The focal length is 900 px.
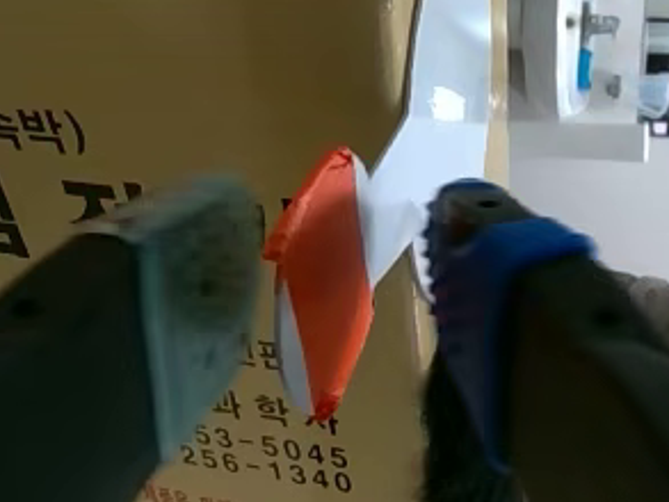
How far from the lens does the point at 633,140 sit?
2.190 meters

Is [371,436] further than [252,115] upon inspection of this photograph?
Yes

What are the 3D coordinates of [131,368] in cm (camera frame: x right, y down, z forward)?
(-2.0, 1.1, 9.2)

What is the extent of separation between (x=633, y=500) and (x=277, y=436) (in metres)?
0.119

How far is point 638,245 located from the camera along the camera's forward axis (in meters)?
2.438

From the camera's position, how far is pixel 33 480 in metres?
0.077

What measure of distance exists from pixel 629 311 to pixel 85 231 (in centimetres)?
5.7

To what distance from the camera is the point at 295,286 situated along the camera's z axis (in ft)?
0.302

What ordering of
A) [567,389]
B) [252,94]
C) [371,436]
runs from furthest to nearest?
[371,436], [252,94], [567,389]

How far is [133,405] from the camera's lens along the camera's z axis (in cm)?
9.3

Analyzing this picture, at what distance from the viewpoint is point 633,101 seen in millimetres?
2356

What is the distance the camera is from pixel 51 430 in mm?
80

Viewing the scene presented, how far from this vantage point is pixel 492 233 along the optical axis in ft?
0.322

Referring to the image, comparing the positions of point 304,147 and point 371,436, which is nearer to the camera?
point 304,147

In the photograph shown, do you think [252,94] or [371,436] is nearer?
[252,94]

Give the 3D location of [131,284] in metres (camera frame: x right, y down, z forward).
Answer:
(-0.020, 0.003, 0.091)

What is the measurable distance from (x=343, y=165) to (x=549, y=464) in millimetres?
39

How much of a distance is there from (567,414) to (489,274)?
0.018m

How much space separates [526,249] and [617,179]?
8.104 feet

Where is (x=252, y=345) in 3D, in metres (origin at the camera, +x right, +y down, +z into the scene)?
(-0.015, 0.017, 0.169)

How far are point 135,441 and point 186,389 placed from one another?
0.034 feet

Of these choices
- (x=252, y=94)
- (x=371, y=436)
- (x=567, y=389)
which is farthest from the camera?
(x=371, y=436)

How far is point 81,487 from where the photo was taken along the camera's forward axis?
8.4 cm
